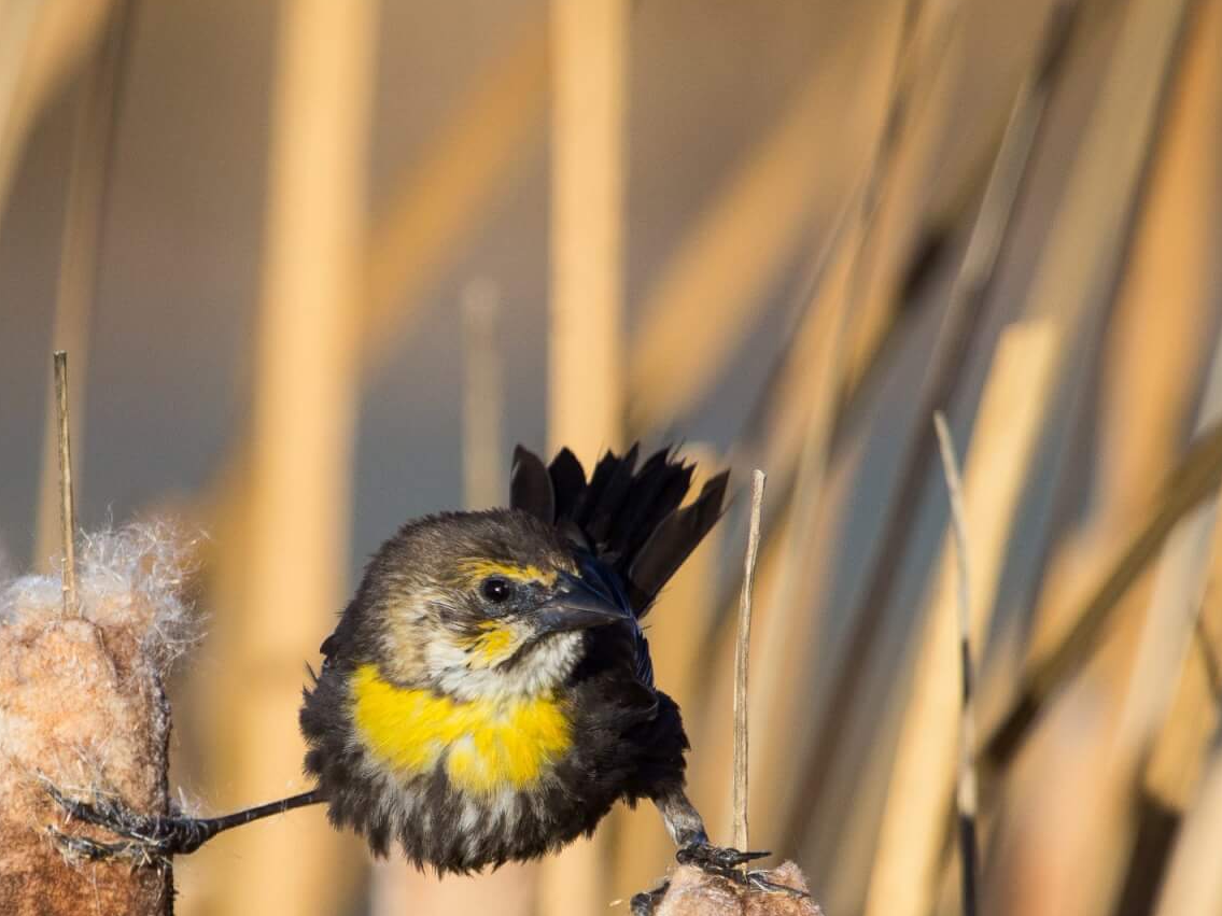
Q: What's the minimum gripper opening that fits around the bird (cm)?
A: 7.3
